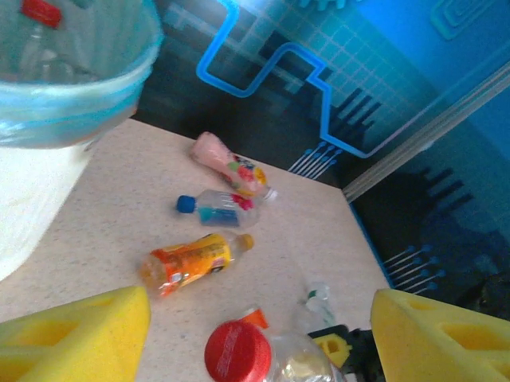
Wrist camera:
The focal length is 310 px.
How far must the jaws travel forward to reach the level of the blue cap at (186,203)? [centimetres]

The blue cap at (186,203) is 38 centimetres ahead.

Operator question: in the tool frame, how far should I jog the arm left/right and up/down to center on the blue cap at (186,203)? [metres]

Shift 0.12 metres left and 0.18 metres down.

